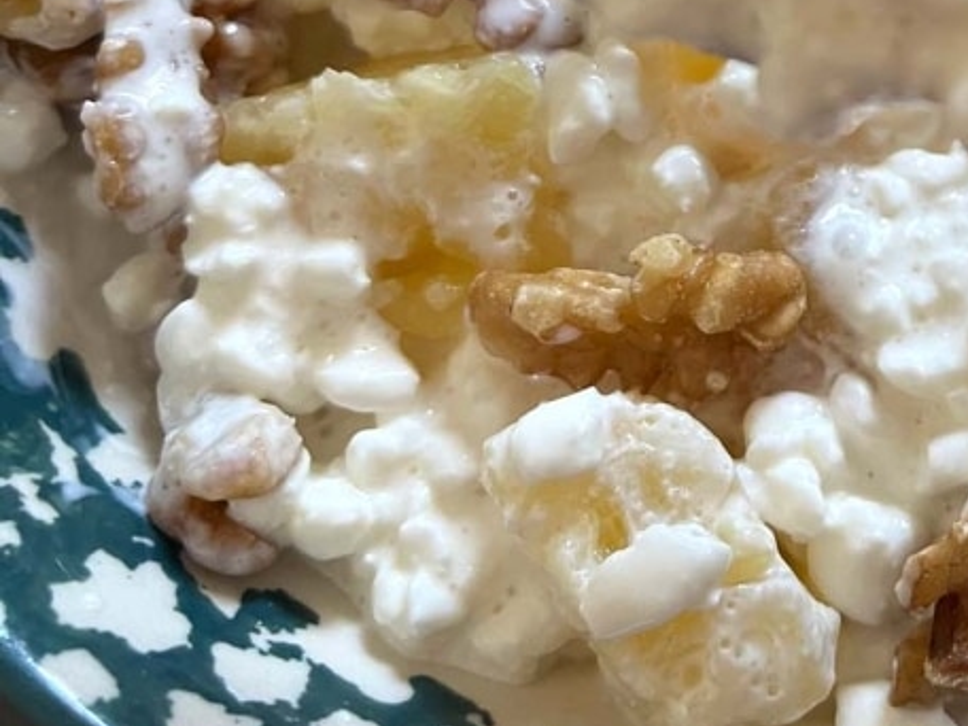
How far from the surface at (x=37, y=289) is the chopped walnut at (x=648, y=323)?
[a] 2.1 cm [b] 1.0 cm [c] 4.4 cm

[c]

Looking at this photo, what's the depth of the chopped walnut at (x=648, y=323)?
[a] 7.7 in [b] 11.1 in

[a]

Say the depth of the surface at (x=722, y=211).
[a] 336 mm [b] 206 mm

[b]

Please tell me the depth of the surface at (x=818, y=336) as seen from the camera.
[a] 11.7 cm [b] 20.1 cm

[b]

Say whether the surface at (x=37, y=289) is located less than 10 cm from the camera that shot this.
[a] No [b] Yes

[a]

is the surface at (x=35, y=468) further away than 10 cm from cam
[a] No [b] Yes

[b]

